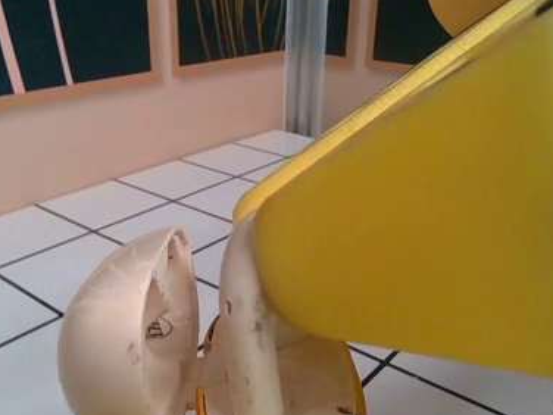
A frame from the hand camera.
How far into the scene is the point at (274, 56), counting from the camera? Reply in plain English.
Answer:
842 millimeters.
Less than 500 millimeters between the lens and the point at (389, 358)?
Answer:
Yep
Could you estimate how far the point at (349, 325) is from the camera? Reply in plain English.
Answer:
Its depth is about 62 millimeters.
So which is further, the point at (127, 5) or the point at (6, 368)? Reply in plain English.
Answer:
Looks like the point at (127, 5).
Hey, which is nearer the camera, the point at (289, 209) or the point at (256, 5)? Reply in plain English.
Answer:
The point at (289, 209) is nearer.
